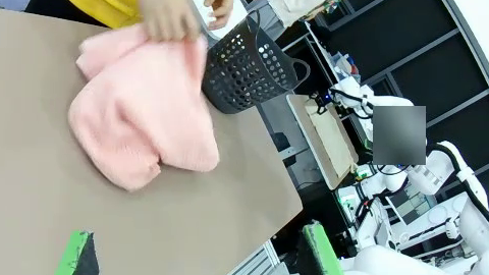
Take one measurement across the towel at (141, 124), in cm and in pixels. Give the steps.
Physical size ≈ 28.9 cm
Endpoints: (131, 26), (148, 182)
Size in pixels = √((148 − 131)² + (182 − 26)²) = 157 px
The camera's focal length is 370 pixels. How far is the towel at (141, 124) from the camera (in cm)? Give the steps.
Distance = focal length × physical size ÷ size in pixels = 370 × 28.9 ÷ 157 = 68.1 cm
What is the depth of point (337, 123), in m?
2.60
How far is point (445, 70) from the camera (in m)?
3.60
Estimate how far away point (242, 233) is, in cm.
83.8
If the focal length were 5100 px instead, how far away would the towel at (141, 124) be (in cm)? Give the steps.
Distance = focal length × physical size ÷ size in pixels = 5100 × 28.9 ÷ 157 = 938.8 cm
